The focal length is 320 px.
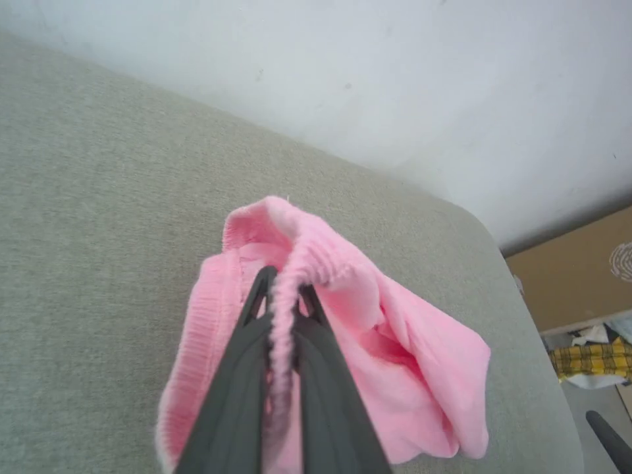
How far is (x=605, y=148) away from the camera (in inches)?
28.18

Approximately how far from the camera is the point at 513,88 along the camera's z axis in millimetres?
531

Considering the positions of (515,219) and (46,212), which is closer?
(46,212)

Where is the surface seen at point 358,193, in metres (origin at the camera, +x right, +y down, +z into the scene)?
(0.054, -0.056, 0.431)

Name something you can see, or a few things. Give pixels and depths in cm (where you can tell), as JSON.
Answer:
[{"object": "yellow checked cloth", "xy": [598, 359], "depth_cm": 143.3}, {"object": "garment", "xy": [414, 355]}, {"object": "brown board", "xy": [631, 263], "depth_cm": 98.1}]

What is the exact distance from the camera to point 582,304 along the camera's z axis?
1110mm

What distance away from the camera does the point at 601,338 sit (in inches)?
56.67

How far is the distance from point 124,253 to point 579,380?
1.815 metres

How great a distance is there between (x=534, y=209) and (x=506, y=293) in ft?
1.594

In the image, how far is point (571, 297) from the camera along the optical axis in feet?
3.713

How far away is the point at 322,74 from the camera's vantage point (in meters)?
0.456

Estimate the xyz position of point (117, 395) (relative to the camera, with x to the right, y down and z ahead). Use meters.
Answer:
(-0.109, 0.088, 0.171)

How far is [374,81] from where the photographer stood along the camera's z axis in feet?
1.583

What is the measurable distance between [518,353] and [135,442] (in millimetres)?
507

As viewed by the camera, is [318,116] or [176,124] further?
[318,116]

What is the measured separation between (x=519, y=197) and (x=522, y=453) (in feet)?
2.145

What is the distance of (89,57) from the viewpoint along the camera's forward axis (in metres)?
0.380

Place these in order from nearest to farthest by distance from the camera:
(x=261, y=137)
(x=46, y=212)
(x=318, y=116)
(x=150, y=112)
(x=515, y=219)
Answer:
(x=46, y=212) → (x=150, y=112) → (x=261, y=137) → (x=318, y=116) → (x=515, y=219)
